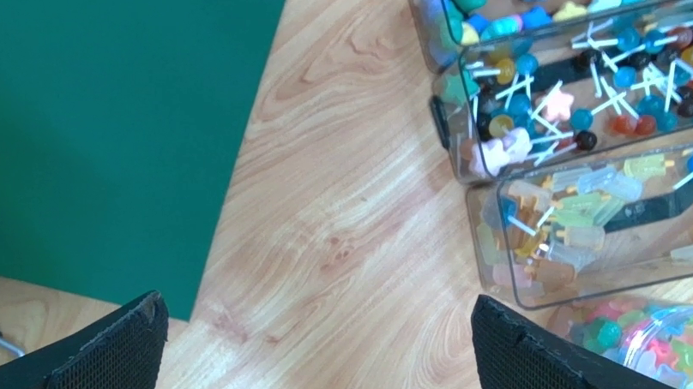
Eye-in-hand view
Check the distance from my fingertips to the jar @ (684, 344). Answer in inches. Tell me briefly.
=> Approximately 10.7 inches.
How far does the arm still need to advance before the fingertips are even with the green board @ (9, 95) in inches? Tell me briefly.
=> 7.6 inches along the approach axis.
how much to nudge the hand left or right for the green board
Answer in inches. Tell me briefly.
=> Just about 7.3 inches to the left.
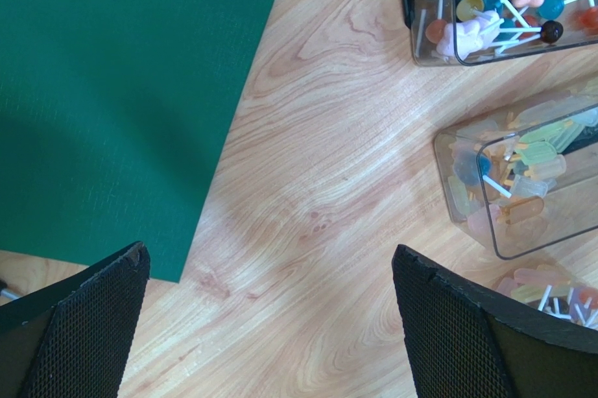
Check the distance from my fingertips to the green board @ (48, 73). Answer in inches. Tell me briefly.
=> Approximately 7.2 inches.
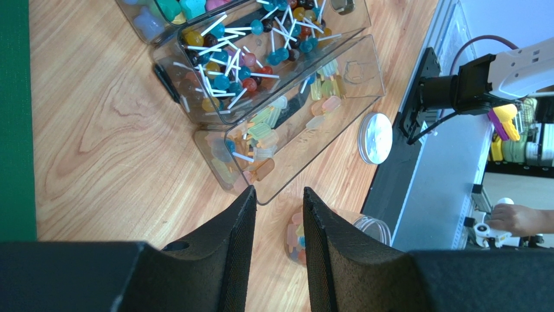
Check the distance from my fingertips to the green notebook. Answer in inches. Tell me briefly.
=> Approximately 7.2 inches.
